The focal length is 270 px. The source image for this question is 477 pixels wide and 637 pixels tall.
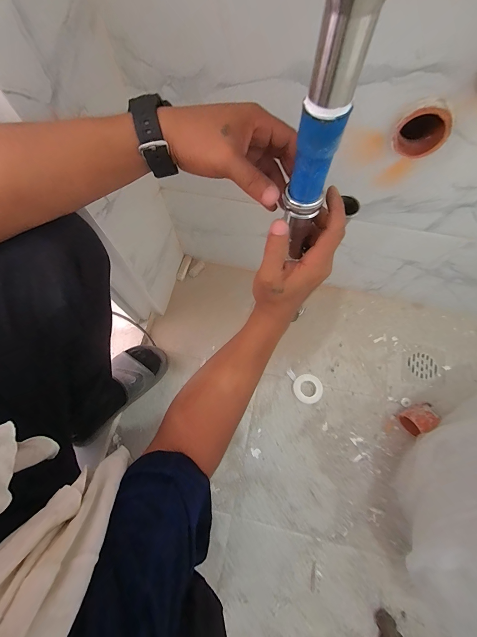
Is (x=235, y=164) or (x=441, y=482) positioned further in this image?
(x=441, y=482)

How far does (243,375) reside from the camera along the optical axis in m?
0.34

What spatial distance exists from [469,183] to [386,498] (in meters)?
0.59

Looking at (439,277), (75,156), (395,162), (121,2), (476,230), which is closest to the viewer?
(75,156)

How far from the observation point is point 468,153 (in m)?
0.36

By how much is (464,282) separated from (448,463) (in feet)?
1.30

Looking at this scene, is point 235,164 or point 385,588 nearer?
point 235,164

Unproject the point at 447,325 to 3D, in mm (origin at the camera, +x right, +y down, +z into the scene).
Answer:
(540, 19, 697)

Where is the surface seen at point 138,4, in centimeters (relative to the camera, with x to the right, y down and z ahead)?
(-11.0, -34.7, 29.8)

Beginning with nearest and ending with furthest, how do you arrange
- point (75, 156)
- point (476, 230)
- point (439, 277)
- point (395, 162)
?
1. point (75, 156)
2. point (395, 162)
3. point (476, 230)
4. point (439, 277)

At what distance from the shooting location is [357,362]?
671 millimetres

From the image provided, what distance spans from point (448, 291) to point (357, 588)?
65.0 centimetres

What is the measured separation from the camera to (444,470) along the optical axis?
427mm

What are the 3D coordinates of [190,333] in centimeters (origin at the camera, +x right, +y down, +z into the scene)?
(-12.5, 3.9, 70.1)

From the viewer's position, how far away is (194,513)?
0.29m

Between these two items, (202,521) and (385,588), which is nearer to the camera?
(202,521)

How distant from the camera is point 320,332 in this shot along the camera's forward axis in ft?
2.29

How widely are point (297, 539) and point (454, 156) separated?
710 mm

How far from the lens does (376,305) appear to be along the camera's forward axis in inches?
28.21

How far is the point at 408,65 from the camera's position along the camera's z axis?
294 mm

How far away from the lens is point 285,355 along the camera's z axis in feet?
2.23

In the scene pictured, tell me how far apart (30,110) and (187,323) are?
501 mm

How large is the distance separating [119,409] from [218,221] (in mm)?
471
